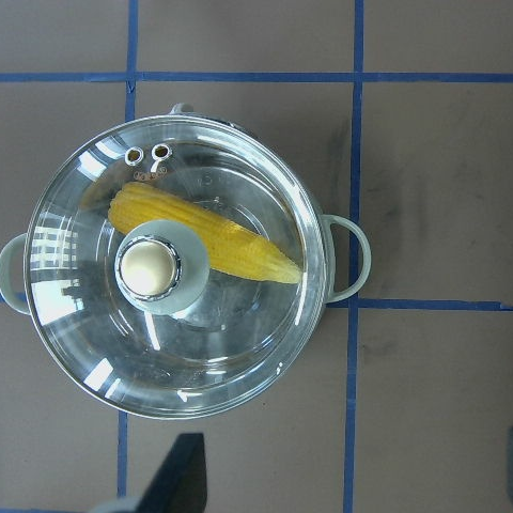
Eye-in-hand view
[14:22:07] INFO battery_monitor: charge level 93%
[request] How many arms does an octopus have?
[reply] Eight
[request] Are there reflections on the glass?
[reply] Yes, several bright ones
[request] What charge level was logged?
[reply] 93%
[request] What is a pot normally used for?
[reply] Cooking food
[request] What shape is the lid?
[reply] The lid is round.
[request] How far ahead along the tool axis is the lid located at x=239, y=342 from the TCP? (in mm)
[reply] 316 mm
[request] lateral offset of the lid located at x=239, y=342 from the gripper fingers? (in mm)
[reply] Left: 87 mm
